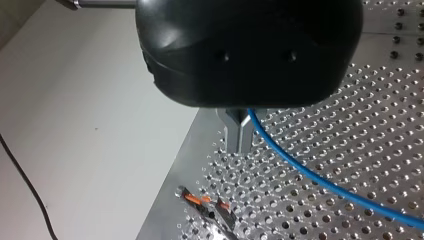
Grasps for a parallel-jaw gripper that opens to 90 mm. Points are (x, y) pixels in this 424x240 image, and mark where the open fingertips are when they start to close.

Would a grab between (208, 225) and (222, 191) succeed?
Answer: Yes

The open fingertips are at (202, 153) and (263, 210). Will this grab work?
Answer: No

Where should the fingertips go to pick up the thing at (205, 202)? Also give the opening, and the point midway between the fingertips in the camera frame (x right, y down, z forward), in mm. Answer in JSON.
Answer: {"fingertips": [[203, 226], [214, 189]], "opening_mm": 30, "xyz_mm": [-4, 63, 238]}

